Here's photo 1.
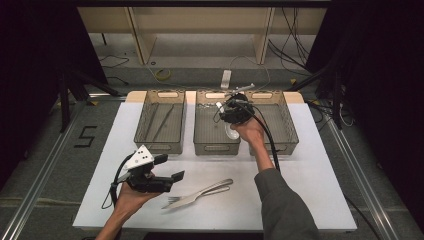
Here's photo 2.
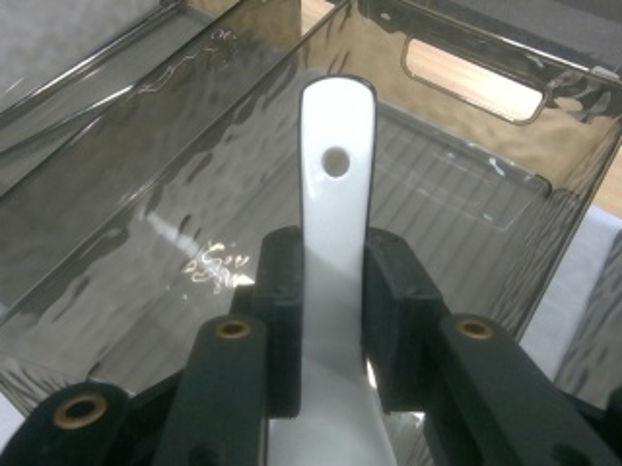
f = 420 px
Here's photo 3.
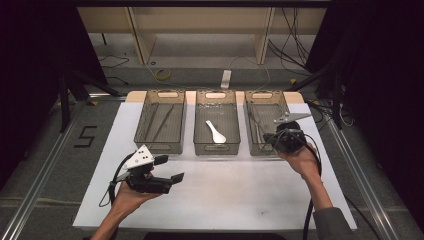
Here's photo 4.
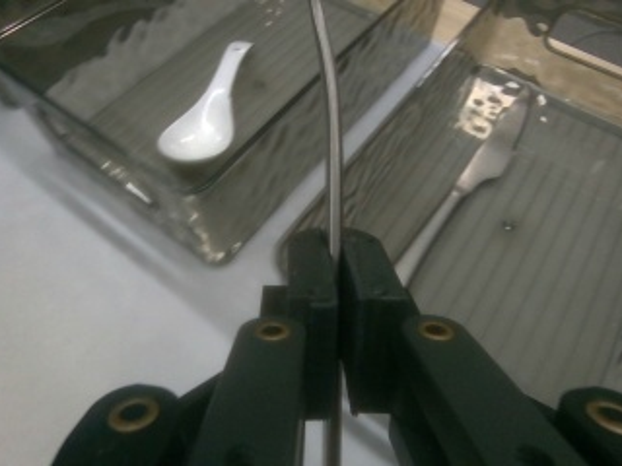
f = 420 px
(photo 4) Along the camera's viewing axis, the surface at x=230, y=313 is 8.8 in out.
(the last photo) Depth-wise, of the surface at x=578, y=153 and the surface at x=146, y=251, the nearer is the surface at x=146, y=251.
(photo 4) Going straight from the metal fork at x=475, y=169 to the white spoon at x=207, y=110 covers 7.0 in.
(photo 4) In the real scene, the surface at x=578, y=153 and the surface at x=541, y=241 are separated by 3.2 in, point to point.
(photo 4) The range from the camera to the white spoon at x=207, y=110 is 10.7 in.
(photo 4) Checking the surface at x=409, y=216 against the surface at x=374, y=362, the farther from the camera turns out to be the surface at x=409, y=216.
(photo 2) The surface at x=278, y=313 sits 2.7 in from the camera.
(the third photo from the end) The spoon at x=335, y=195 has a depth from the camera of 3.4 in.
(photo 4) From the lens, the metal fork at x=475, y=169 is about 11.0 in away.
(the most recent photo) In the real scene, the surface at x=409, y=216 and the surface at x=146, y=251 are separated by 6.2 in, point to point.
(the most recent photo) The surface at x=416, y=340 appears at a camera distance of 2.6 in.
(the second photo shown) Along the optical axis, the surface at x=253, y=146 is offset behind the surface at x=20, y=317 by 3.2 in.
